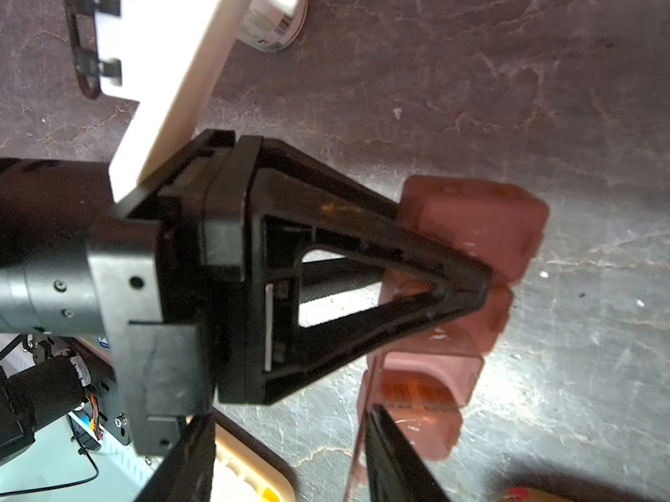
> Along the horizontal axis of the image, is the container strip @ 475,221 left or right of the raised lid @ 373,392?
right
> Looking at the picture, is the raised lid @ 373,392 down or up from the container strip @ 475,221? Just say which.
down
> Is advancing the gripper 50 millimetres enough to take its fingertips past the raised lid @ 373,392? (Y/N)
Y
